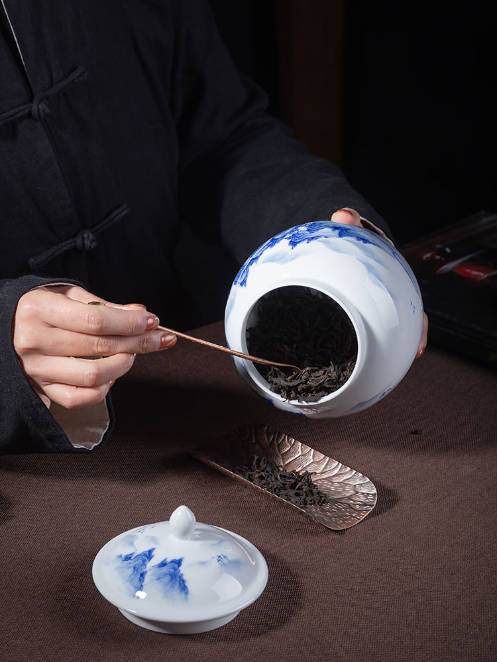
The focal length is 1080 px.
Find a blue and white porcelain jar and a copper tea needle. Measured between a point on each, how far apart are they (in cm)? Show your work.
Blue and white porcelain jar: at (354, 293), depth: about 62.1 cm
Copper tea needle: at (213, 345), depth: about 64.6 cm
Offset in the image plane: about 8.7 cm
Depth offset = 64.6 - 62.1 = 2.5 cm
Straight-line distance = sqrt(offset in the image plane^2 + depth offset^2) = sqrt(8.7^2 + 2.5^2) = 9.1 cm
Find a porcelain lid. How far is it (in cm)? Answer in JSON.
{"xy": [180, 570], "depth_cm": 57.1}
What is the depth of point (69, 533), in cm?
64.9
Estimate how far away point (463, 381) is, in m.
0.81
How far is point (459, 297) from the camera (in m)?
0.86
